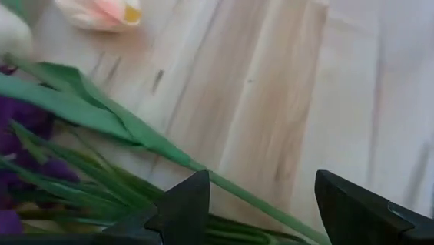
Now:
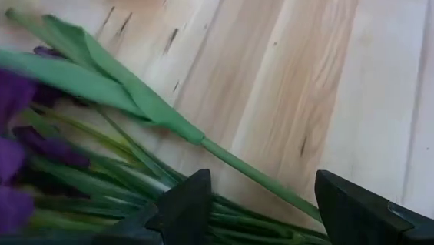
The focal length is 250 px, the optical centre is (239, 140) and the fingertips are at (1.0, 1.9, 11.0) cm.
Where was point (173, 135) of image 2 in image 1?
[163, 160]
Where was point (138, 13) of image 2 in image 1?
[127, 56]
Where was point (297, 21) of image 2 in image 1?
[270, 60]
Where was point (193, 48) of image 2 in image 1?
[178, 87]
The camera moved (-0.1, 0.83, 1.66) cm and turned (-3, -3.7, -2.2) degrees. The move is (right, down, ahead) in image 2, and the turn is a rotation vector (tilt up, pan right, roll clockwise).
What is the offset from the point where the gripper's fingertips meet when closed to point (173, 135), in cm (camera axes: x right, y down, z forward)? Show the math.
In image 1: (163, 160)
Lens distortion: small
With the camera's turn undone = (163, 160) rotated by (3, 3.7, 2.2) degrees = (180, 144)
Shift in y = 144 - 135 = 9 px, too small to triangulate
Depth ≈ 11.6 cm
Right of the camera = (x - centre x) × depth / focal length = (173 - 239) × 11.6 / 250 = -3.1 cm
Down from the camera = (y - centre y) × depth / focal length = (135 - 140) × 11.6 / 250 = -0.2 cm
From the fingertips = (right, down, depth) - fingertips = (-3.1, -0.2, 11.6) - (1.0, 1.9, 11.0) = (-4.1, -2.1, 0.6) cm
Would closing now pinch that exact spot? no
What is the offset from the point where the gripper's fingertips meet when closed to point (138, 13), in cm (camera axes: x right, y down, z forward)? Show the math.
In image 1: (127, 56)
Lens distortion: small
With the camera's turn undone = (127, 56) rotated by (3, 3.7, 2.2) degrees = (147, 40)
Shift in y = 40 - 13 = 27 px
Pixels from centre = 40 - 140 = -100 px
Depth = (focal length × move down - pixels from centre × move ahead) / shift = (250 × 0.83 - (-100) × 1.66) / 27 = (207.5 - (-166)) / 27 = 373.5 / 27 = 13.8 cm
Right of the camera = (x - centre x) × depth / focal length = (138 - 239) × 13.8 / 250 = -5.6 cm
Down from the camera = (y - centre y) × depth / focal length = (13 - 140) × 13.8 / 250 = -7.0 cm
From the fingertips = (right, down, depth) - fingertips = (-5.6, -7.0, 13.8) - (1.0, 1.9, 11.0) = (-6.6, -8.9, 2.8) cm
Would closing now pinch that exact spot? no
